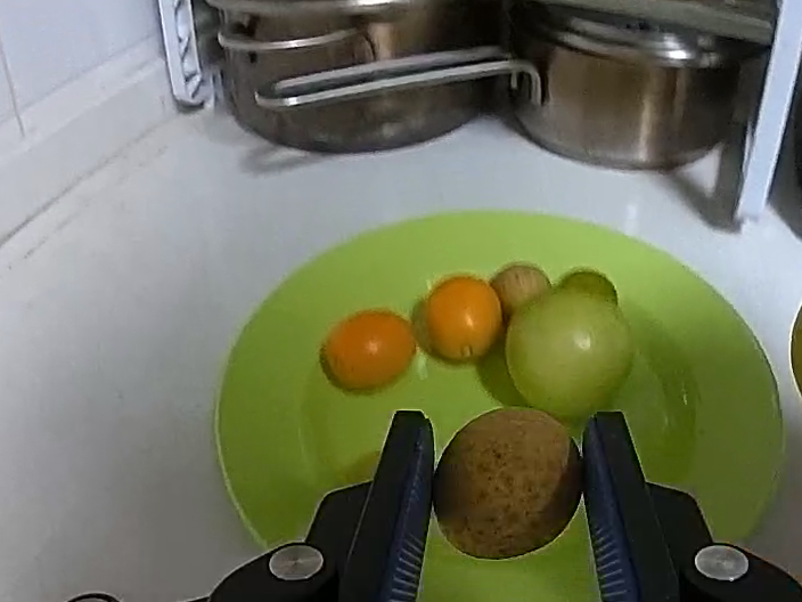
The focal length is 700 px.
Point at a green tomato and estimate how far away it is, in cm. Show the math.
Location: (571, 349)
Edges: (510, 324), (626, 379)
Apparent size = √((626 − 510)² + (379 − 324)²) = 128 px
True size ≈ 4.9 cm
Depth = focal length × true size / apparent size = 700 × 4.9 / 128 = 26.8 cm
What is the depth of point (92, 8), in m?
0.39
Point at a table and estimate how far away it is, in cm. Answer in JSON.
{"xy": [3, 391], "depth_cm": 26.2}
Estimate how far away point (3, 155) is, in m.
0.34
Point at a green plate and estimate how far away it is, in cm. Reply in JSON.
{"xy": [285, 391], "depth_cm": 26.2}
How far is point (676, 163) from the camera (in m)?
0.43
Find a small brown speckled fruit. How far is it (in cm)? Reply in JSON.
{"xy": [505, 480], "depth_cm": 10.8}
